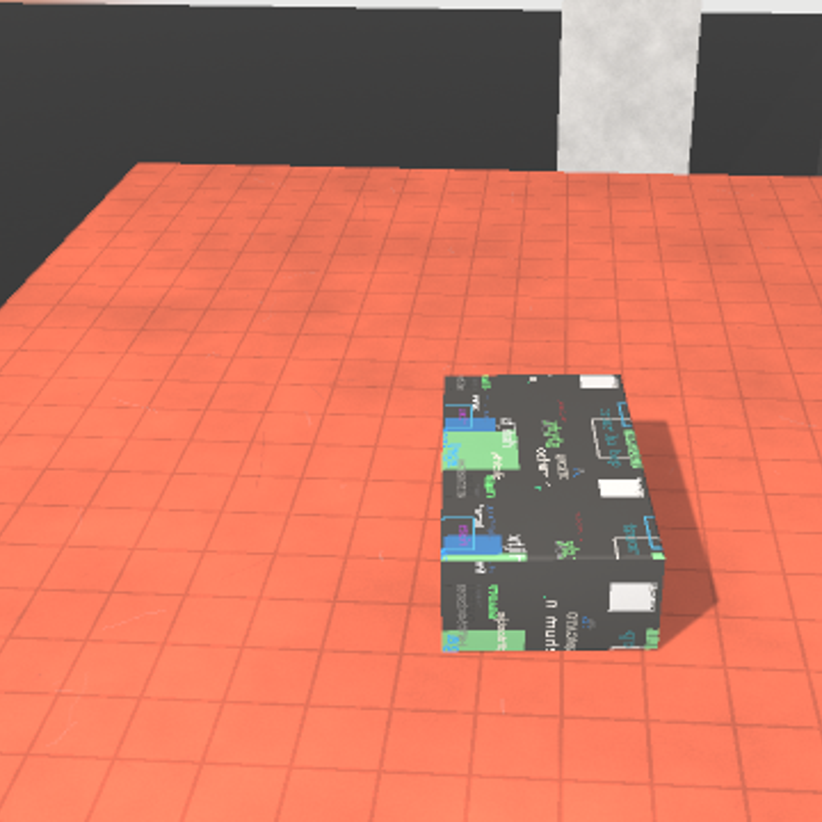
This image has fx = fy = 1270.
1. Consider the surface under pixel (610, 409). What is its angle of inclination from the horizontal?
0°
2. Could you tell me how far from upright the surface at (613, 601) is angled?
0°
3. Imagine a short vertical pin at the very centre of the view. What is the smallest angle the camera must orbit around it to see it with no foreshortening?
29°
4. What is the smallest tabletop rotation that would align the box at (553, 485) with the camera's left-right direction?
88°
